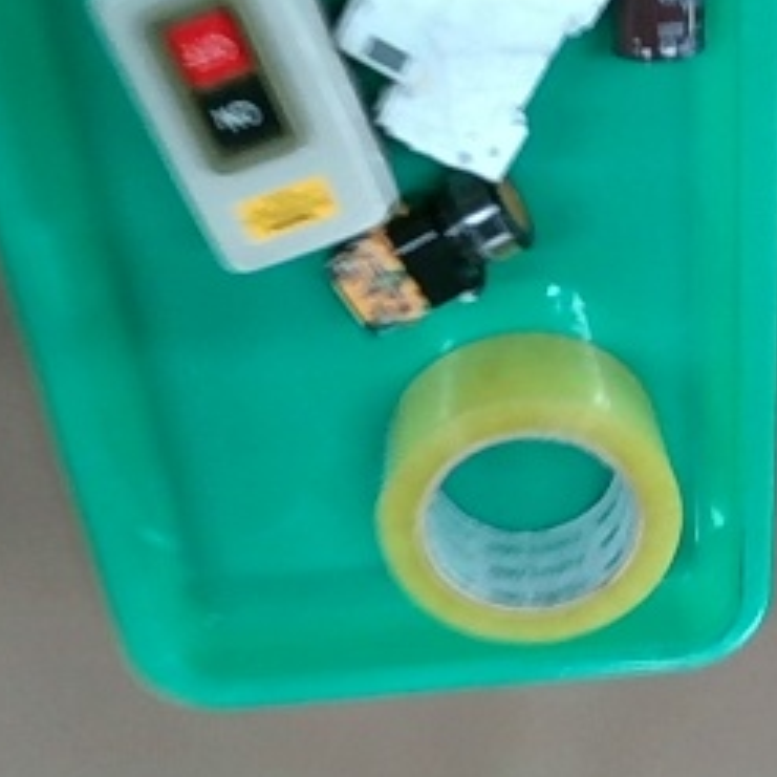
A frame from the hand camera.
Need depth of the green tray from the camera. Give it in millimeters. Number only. 472
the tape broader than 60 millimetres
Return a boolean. True
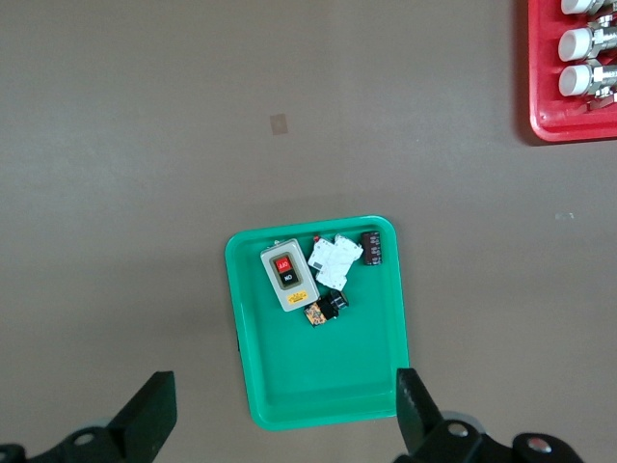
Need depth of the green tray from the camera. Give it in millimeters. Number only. 624
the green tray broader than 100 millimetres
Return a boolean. True
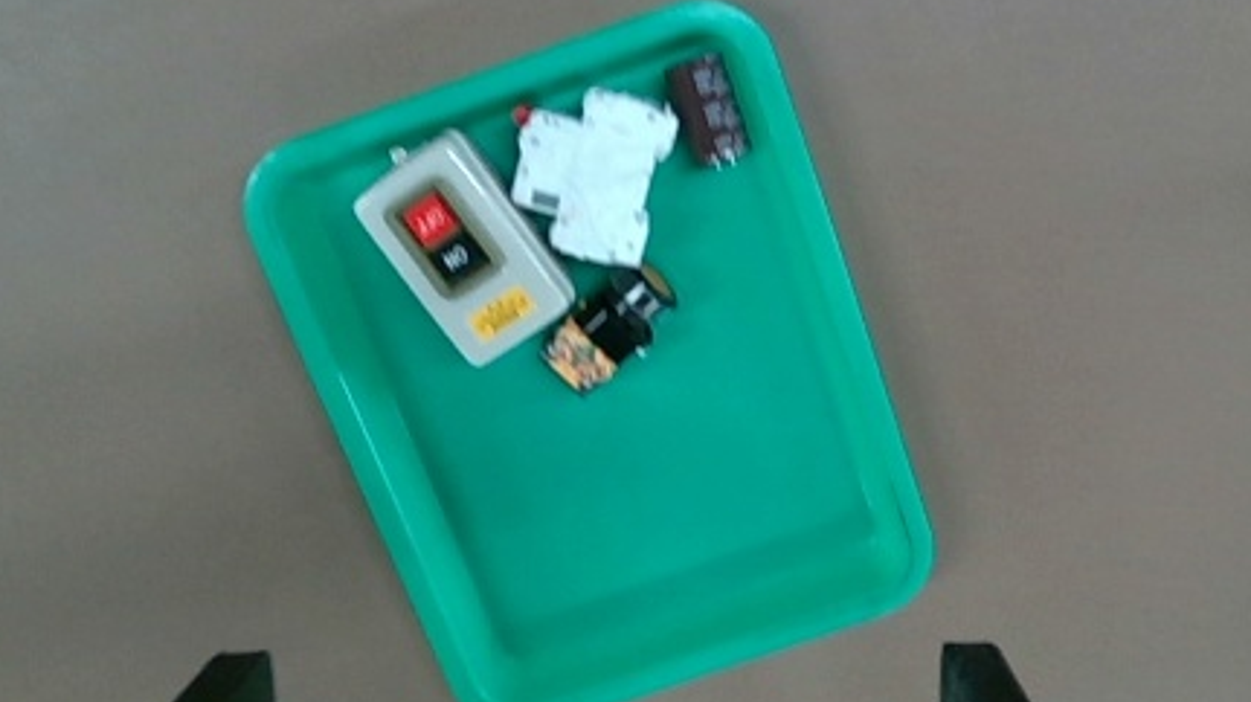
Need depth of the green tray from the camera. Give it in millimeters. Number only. 602
